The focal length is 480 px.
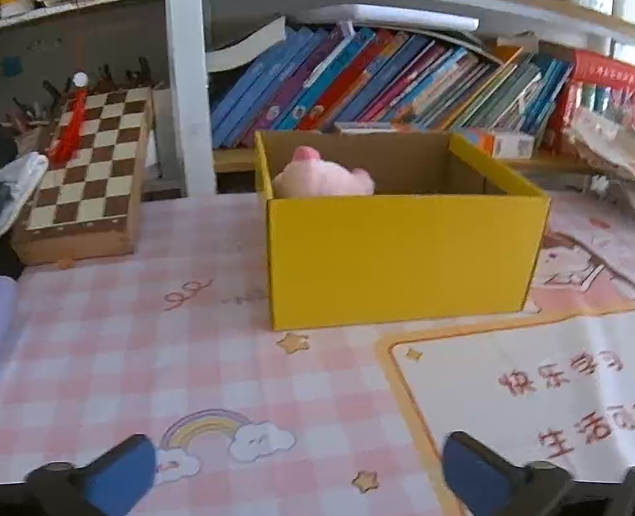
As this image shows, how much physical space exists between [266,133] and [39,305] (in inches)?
12.08

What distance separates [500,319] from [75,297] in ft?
1.370

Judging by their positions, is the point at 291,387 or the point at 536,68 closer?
the point at 291,387

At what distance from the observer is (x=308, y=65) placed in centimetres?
69.3

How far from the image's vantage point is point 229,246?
532 mm

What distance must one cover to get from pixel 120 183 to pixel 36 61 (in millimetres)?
505

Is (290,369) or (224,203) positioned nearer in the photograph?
(290,369)

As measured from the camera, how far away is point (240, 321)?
1.343ft

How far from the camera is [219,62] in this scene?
0.621 meters

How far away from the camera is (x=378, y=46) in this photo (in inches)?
27.39

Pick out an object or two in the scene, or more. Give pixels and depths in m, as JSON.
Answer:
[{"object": "pink plush toy", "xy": [322, 176], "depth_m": 0.390}, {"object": "yellow cardboard box", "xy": [402, 259], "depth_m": 0.380}, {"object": "folded chessboard", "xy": [89, 176], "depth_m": 0.524}, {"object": "shelf", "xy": [396, 80], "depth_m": 0.723}]

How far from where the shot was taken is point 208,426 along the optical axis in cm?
30.4

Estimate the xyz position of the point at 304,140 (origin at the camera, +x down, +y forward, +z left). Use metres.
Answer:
(-0.134, 0.536, 0.014)

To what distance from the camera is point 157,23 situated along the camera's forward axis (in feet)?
2.582

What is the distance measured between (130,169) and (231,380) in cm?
31.9

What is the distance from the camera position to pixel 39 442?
0.914ft

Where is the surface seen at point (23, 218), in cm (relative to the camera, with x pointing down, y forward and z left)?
(-5.6, 48.2, 34.1)

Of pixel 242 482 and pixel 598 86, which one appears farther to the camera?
pixel 598 86
